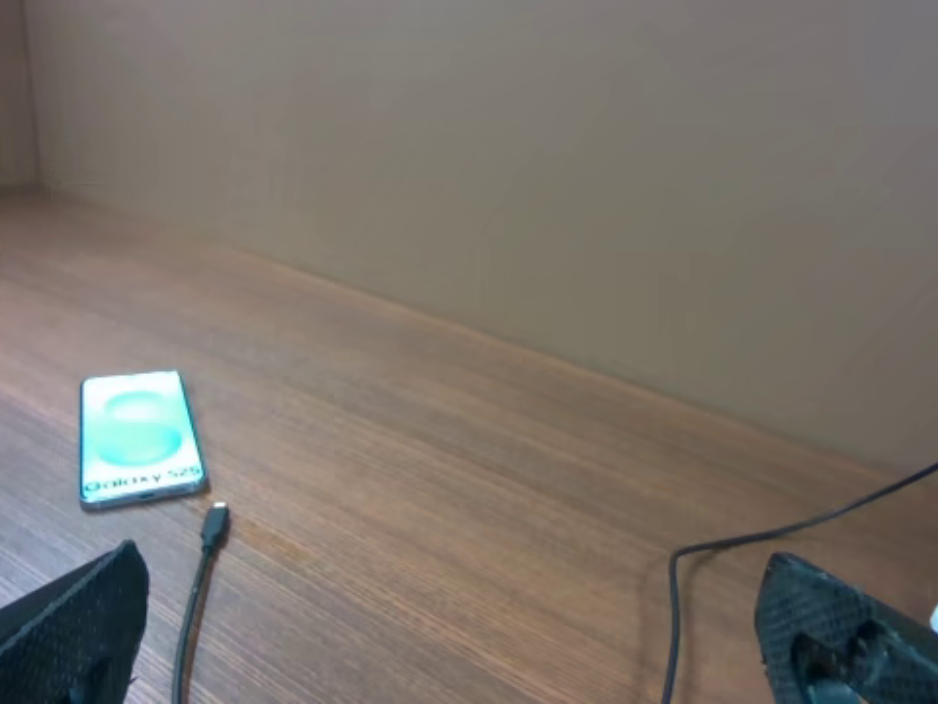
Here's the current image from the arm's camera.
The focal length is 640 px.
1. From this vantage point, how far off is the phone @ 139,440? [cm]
Estimated at 40.9 cm.
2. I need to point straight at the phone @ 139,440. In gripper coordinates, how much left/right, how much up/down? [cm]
Move 20.5 cm to the left and 15.2 cm down.
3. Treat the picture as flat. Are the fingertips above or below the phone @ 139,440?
The fingertips appear below the phone @ 139,440 in the picture.
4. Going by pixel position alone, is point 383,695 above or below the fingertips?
In the image, point 383,695 is below the fingertips.
